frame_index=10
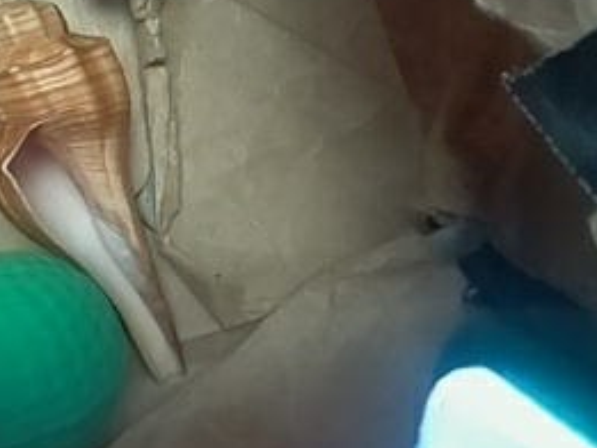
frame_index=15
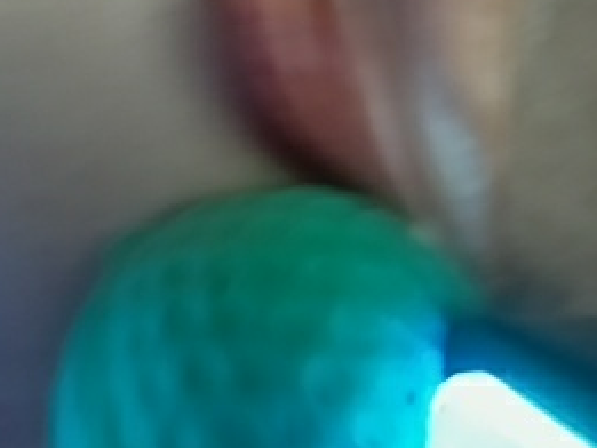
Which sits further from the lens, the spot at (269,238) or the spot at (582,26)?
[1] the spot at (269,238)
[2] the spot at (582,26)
2
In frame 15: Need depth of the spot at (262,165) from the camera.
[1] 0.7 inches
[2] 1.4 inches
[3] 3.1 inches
3
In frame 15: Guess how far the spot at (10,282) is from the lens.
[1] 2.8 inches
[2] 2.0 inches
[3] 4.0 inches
1
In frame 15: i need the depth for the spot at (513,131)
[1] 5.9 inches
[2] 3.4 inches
2
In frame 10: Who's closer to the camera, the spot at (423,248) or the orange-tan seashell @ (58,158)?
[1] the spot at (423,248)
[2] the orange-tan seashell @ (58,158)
2
